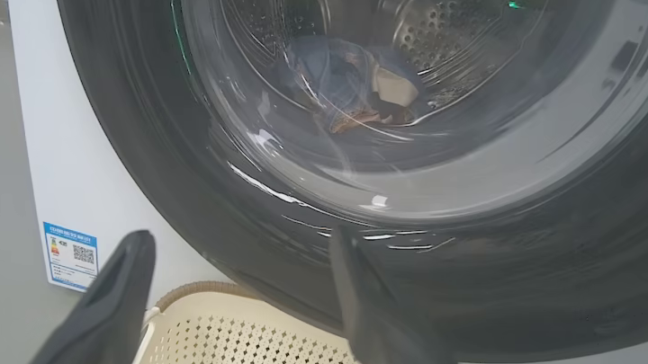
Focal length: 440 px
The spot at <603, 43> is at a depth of 13.5 in.
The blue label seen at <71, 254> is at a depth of 18.6 in.
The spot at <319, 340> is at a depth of 19.1 in.
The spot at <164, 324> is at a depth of 16.7 in.
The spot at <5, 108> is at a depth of 28.0 in.
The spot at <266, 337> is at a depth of 19.3 in.
